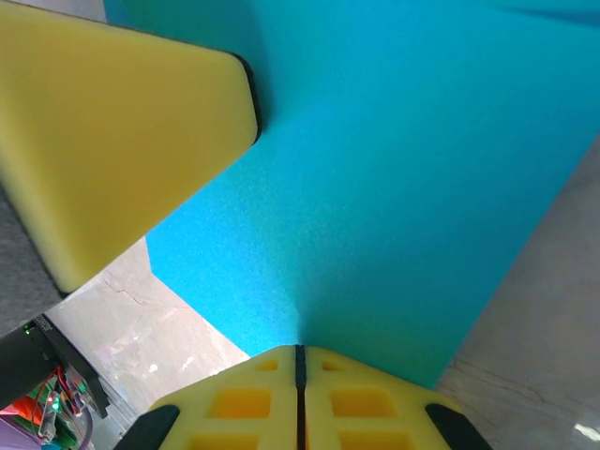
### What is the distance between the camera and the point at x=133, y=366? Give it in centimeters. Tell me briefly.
The point at x=133, y=366 lies at roughly 21.8 cm from the camera.

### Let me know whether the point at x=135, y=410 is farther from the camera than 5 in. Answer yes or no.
Yes

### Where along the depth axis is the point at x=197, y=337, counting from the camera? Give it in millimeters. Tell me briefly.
Measured from the camera, the point at x=197, y=337 is 135 mm away.

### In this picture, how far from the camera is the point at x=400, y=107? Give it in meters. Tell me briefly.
The range from the camera to the point at x=400, y=107 is 0.050 m.

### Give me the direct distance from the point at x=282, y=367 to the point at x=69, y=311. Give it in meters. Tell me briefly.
The distance of the point at x=282, y=367 from the point at x=69, y=311 is about 0.261 m.

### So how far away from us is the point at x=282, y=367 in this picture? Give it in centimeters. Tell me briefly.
The distance between the lens and the point at x=282, y=367 is 7.8 cm.

